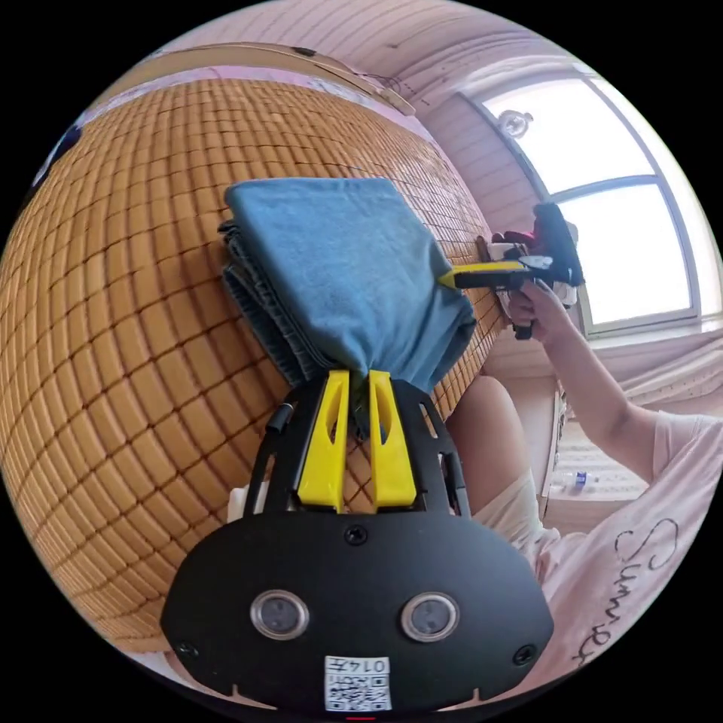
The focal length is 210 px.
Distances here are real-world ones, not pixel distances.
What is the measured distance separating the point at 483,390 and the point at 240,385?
1.472 ft

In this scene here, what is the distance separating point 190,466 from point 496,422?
1.524 ft

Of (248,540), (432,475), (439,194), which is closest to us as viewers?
(248,540)

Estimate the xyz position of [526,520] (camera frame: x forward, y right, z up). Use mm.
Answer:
(238, 270, -255)

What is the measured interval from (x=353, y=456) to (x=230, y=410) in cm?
12.6

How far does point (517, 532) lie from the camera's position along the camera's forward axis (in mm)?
228

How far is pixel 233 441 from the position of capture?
0.140 m

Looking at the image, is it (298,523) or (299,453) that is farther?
(299,453)

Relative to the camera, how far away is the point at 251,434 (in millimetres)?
150

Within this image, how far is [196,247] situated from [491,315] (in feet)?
2.102

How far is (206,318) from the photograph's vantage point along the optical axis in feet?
0.455

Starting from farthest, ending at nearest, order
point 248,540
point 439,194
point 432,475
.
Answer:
point 439,194 → point 432,475 → point 248,540

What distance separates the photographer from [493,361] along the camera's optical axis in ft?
5.681

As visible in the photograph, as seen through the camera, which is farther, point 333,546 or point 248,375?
point 248,375

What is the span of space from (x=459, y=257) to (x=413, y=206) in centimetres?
17.0

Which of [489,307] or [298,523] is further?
[489,307]

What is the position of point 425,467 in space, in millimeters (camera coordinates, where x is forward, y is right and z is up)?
(69, 22, -35)

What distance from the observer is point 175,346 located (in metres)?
0.121

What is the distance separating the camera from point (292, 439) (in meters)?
0.077

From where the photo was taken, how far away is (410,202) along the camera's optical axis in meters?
0.360

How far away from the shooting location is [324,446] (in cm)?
7.6

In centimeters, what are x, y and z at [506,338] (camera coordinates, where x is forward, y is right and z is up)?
(155.5, 119.3, 24.9)
